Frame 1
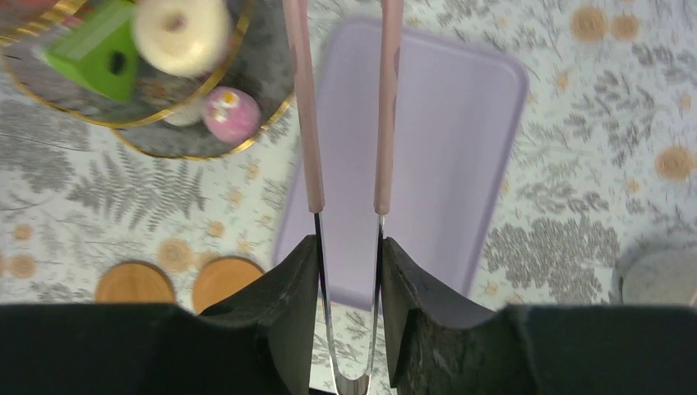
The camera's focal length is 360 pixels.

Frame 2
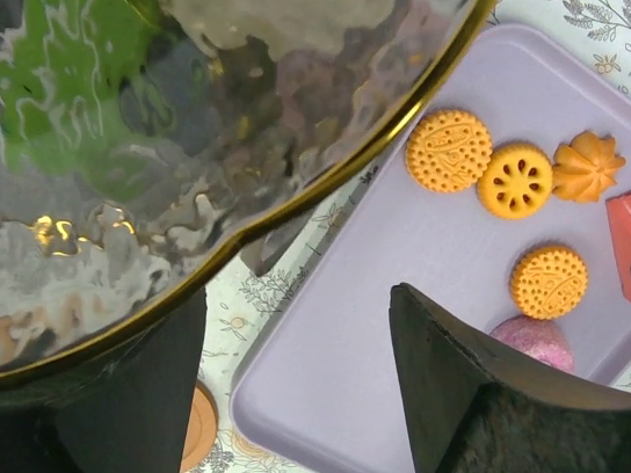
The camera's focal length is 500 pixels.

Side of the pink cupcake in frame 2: right.
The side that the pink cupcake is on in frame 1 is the left.
